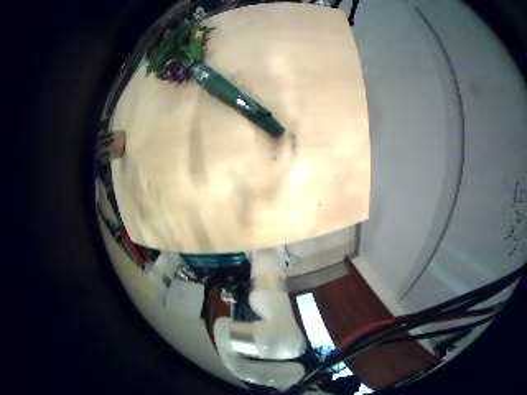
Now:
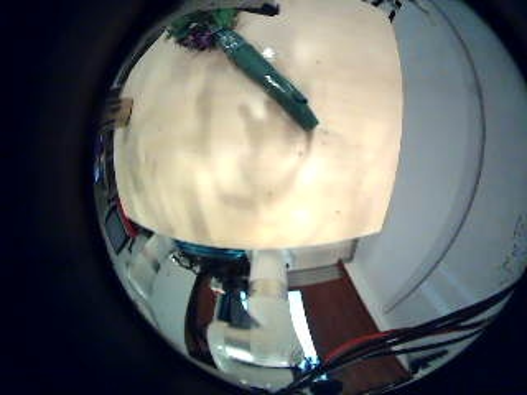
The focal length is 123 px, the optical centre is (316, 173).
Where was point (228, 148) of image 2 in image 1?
[216, 164]
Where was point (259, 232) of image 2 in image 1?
[255, 234]
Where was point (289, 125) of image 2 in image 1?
[261, 136]
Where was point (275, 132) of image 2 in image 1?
[253, 144]
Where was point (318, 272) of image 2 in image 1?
[327, 271]
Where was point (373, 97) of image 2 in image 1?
[335, 97]
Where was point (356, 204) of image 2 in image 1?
[338, 195]
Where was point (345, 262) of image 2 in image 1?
[351, 258]
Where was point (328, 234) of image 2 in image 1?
[318, 227]
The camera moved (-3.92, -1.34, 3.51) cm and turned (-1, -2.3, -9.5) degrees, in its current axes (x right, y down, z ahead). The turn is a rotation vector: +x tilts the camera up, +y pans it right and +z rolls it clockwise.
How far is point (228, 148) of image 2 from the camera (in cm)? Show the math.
Match in image 1: (216, 164)
Lens distortion: too large to triangulate
Depth ≈ 20.1 cm
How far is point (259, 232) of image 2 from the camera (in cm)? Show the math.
Match in image 1: (255, 234)
Lens distortion: too large to triangulate
Depth ≈ 26.0 cm
